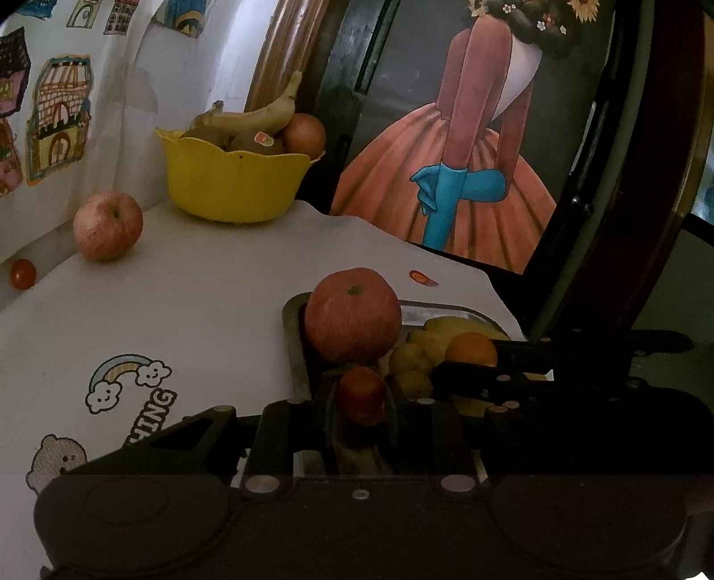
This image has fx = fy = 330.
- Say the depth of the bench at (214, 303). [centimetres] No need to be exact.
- 24 centimetres
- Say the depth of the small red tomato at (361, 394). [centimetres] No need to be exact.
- 15 centimetres
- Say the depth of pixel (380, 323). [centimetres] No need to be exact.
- 21 centimetres
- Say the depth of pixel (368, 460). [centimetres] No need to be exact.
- 17 centimetres
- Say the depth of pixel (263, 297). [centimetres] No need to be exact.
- 27 centimetres
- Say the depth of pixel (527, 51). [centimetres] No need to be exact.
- 57 centimetres
